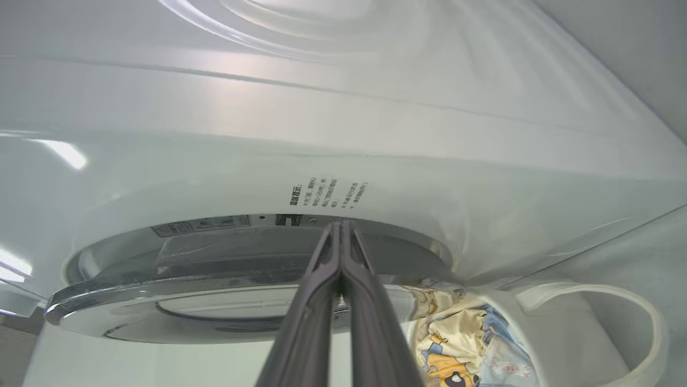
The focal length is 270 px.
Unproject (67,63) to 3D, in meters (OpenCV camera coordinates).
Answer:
(-0.153, -0.073, 0.140)

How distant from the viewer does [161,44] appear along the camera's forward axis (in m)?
0.166

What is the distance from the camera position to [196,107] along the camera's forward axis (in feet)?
0.483

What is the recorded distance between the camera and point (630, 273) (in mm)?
314

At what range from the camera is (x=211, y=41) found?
7.07 inches

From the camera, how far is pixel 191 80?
0.514 feet

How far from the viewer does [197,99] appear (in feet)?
0.492

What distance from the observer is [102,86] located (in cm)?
14.0

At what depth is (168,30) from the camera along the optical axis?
174 mm

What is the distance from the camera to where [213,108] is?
0.148 m

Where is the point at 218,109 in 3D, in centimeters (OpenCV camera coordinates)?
(-6.9, -4.7, 14.8)

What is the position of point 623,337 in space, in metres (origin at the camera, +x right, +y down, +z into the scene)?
(0.407, 0.208, 0.350)
